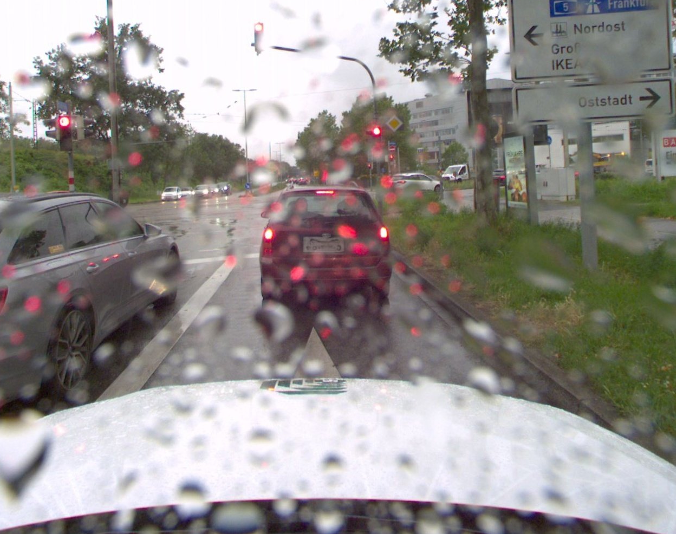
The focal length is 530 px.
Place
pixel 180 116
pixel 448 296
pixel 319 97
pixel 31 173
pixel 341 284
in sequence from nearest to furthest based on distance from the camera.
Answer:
pixel 341 284, pixel 448 296, pixel 319 97, pixel 31 173, pixel 180 116

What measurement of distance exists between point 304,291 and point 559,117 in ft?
12.9

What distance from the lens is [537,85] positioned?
6.74 meters

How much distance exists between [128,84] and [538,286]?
216 feet

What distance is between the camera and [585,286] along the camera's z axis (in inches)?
263

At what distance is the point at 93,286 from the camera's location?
7168 millimetres

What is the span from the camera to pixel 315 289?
6284mm

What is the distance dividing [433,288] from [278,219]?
2.41m

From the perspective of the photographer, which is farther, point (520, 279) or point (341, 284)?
point (520, 279)

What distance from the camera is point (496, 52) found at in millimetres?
6811

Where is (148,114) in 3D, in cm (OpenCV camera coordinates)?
(-2345, -1855, 6133)

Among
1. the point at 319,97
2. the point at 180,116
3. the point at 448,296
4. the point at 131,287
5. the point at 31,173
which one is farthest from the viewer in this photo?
the point at 180,116

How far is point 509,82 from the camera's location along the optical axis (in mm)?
6863

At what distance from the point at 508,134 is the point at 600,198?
16.1 meters

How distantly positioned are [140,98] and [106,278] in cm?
5706

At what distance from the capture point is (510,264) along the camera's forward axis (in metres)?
7.54

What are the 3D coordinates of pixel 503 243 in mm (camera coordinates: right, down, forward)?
(2844, -445, 9429)

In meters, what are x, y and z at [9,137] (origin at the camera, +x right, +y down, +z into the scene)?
(-29.18, -11.20, 43.33)

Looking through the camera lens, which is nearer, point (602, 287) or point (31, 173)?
point (602, 287)

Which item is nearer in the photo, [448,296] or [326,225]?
[326,225]

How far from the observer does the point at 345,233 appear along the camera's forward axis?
624 centimetres

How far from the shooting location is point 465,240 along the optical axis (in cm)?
1034

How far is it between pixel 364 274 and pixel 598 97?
377cm
